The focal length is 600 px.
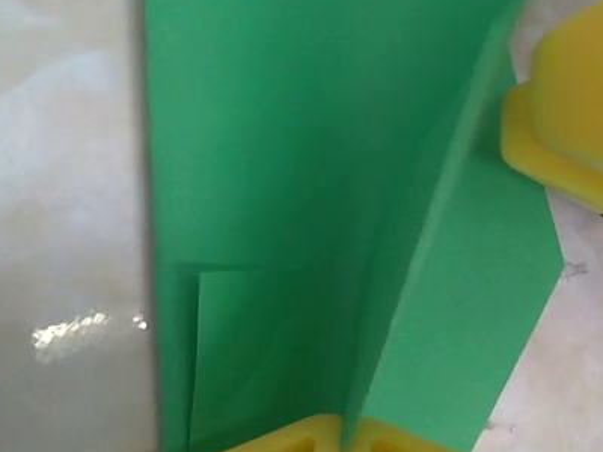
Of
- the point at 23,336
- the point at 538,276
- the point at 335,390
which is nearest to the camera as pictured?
the point at 23,336

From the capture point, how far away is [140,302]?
0.301 feet

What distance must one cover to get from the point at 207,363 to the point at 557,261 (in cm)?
9.4

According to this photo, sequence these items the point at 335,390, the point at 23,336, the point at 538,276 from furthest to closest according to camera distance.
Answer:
1. the point at 538,276
2. the point at 335,390
3. the point at 23,336

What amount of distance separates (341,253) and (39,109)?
5.5cm

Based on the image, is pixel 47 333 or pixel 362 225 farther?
pixel 362 225

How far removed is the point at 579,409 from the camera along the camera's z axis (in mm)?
140

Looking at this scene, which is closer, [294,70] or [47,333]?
[47,333]

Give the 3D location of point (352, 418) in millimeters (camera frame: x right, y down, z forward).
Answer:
(7, 28, 86)

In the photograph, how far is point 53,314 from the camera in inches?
3.36

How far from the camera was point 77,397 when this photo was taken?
3.34 inches

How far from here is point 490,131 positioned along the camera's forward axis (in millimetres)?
137

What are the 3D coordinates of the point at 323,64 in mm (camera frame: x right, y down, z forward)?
(4, -32, 116)

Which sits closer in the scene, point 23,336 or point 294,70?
point 23,336

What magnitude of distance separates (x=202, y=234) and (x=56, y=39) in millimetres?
37

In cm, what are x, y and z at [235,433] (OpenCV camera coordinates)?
(-1.0, 3.3, 9.4)

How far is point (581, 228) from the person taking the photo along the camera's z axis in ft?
0.51

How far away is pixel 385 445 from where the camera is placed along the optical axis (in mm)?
80

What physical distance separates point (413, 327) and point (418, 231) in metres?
0.02

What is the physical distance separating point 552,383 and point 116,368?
3.96 inches

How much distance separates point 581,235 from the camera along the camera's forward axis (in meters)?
0.15

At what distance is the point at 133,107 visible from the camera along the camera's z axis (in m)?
0.10
